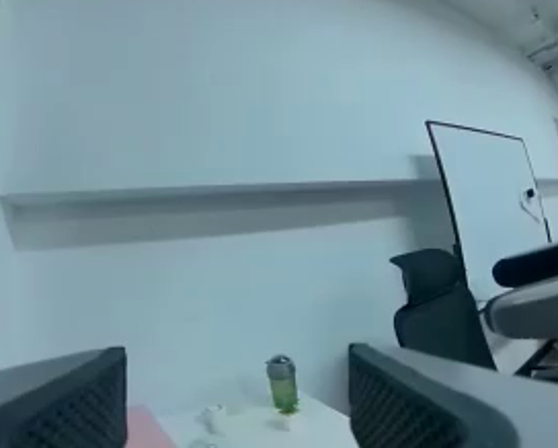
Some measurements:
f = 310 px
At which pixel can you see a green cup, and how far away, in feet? (284,383), 2.9 ft
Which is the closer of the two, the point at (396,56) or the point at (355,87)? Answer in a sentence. Of the point at (355,87) and the point at (396,56), the one nearer the lens is the point at (355,87).
